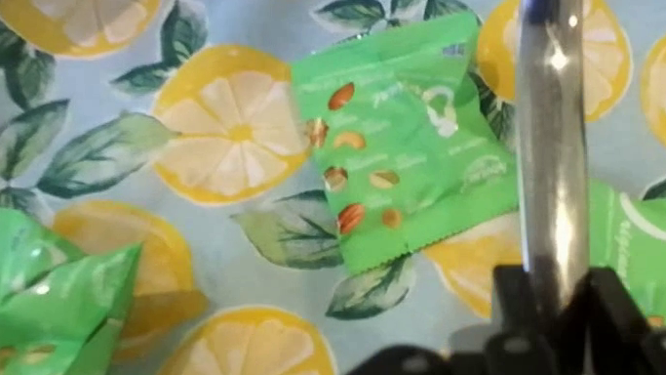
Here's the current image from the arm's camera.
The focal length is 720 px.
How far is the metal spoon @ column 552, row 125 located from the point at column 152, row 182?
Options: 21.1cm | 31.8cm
21.1cm
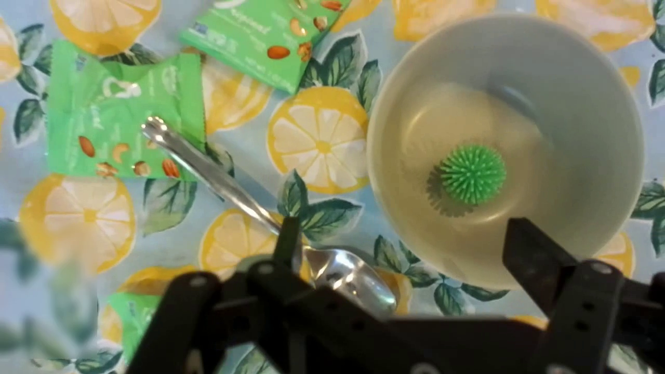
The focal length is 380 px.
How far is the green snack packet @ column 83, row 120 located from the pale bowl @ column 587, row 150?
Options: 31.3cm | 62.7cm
31.3cm
